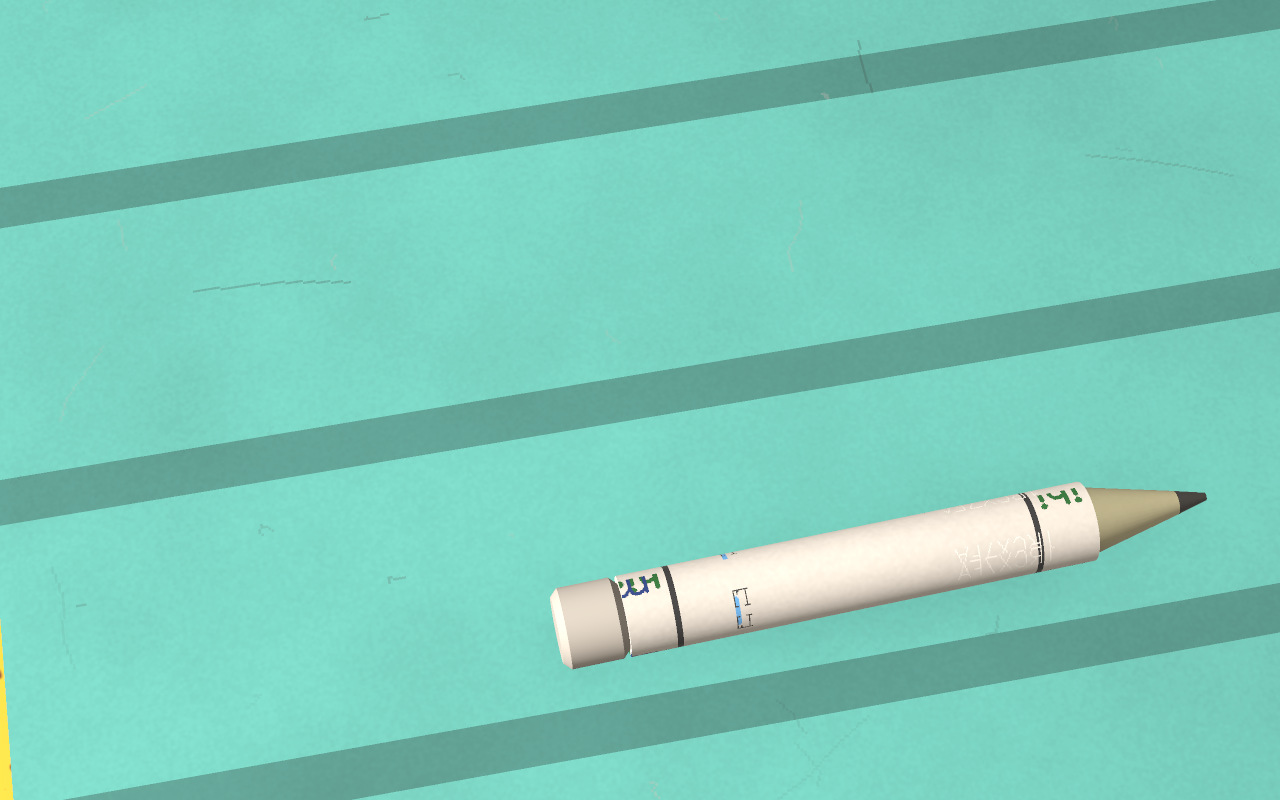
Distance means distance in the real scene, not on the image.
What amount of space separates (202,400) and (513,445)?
4.4cm

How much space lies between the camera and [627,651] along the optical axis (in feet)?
0.957

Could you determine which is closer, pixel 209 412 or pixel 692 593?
pixel 692 593

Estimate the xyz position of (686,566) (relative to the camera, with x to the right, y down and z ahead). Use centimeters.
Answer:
(0.6, 2.2, 29.3)

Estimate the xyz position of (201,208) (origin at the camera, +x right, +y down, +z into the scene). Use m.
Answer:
(-0.064, -0.028, 0.325)

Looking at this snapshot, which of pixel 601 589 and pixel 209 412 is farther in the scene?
pixel 209 412

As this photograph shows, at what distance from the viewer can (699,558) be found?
303 millimetres

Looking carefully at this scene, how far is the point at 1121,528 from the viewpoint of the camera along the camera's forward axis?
0.975ft

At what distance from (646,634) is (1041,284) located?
0.081 meters

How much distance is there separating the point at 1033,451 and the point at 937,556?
2.7 centimetres

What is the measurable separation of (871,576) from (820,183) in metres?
0.066

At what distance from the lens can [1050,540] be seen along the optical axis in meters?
0.294

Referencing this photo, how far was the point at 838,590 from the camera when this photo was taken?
29.2cm

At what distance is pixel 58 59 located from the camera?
33.6 cm

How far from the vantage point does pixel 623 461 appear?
12.17 inches

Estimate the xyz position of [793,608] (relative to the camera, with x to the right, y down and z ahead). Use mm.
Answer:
(20, 27, 292)

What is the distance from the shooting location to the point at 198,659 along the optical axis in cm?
29.7

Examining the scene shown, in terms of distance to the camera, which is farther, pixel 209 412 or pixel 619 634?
pixel 209 412

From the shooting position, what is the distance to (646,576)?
0.292m

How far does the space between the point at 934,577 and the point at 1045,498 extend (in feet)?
0.061

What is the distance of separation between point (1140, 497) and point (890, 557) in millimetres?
36
